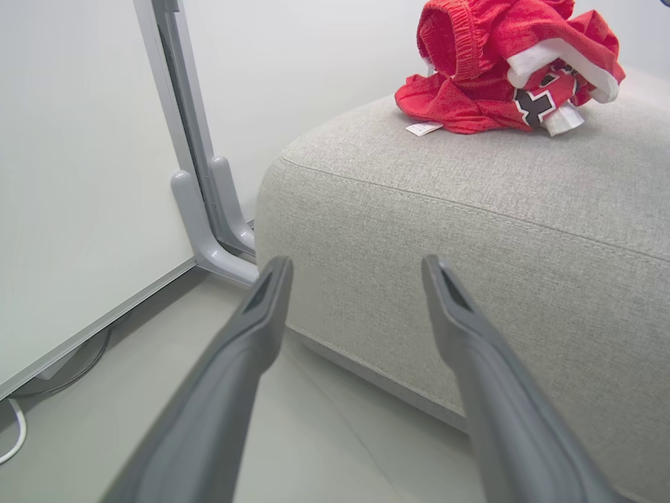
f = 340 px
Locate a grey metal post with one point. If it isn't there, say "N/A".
column 196, row 175
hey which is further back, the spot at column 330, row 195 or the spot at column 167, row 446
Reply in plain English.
Between the spot at column 167, row 446 and the spot at column 330, row 195, the one that lies farther from the camera is the spot at column 330, row 195.
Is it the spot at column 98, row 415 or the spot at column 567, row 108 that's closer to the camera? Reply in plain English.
Looking at the spot at column 98, row 415 and the spot at column 567, row 108, what sits nearer the lens is the spot at column 567, row 108.
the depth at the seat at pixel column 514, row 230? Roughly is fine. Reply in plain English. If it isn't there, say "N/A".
The camera sees the seat at pixel column 514, row 230 at a depth of 244 mm.
